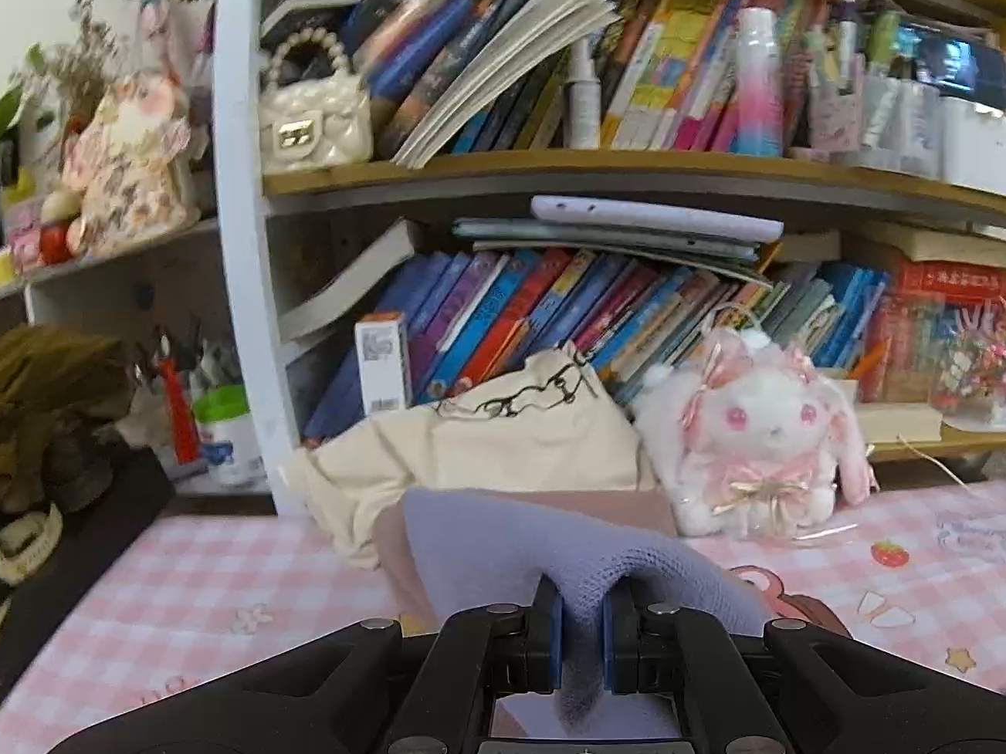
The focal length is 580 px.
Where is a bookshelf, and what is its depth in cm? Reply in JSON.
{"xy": [665, 174], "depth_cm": 45.5}
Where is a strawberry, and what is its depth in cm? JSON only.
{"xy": [889, 552], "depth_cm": 45.5}
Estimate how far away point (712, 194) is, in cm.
53.9
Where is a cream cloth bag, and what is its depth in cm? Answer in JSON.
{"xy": [503, 444], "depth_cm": 50.6}
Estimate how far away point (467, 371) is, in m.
0.566
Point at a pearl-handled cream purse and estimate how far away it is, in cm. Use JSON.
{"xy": [313, 120], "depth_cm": 40.3}
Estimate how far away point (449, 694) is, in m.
0.072
